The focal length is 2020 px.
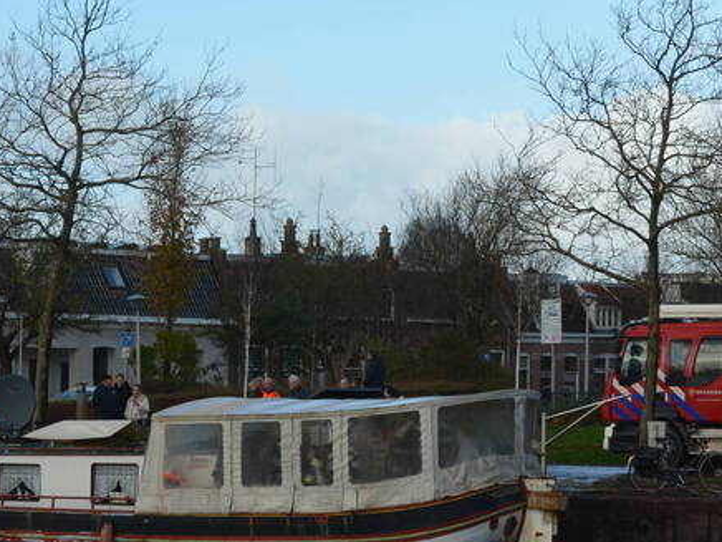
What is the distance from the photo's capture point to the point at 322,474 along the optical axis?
28.2 metres

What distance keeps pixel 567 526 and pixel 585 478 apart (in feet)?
14.8

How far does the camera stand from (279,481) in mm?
28425

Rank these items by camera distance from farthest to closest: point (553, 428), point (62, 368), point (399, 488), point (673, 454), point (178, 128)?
point (62, 368) > point (553, 428) > point (178, 128) > point (673, 454) > point (399, 488)

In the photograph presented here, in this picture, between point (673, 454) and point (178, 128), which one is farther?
point (178, 128)

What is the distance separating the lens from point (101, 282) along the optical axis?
227ft

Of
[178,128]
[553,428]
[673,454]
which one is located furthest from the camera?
[553,428]

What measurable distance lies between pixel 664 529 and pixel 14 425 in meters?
13.2

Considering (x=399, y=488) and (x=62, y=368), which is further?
(x=62, y=368)

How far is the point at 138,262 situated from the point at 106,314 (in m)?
3.46

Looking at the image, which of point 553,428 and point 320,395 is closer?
point 320,395

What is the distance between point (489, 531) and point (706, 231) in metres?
27.7

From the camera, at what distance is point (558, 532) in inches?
1221

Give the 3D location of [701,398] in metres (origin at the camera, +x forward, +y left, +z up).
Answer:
(38.09, -6.33, -2.39)

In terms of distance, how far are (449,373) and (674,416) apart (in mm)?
25076

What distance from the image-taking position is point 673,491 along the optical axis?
3177cm

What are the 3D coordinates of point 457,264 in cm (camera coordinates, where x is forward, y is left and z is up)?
(7713, -367, 24)

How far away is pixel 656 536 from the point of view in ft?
101

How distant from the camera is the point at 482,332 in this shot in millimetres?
72570

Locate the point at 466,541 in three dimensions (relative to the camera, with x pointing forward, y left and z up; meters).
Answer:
(27.46, -1.43, -3.67)

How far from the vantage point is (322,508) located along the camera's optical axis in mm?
28156

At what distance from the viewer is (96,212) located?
3990 centimetres

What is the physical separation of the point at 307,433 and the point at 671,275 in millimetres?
38068
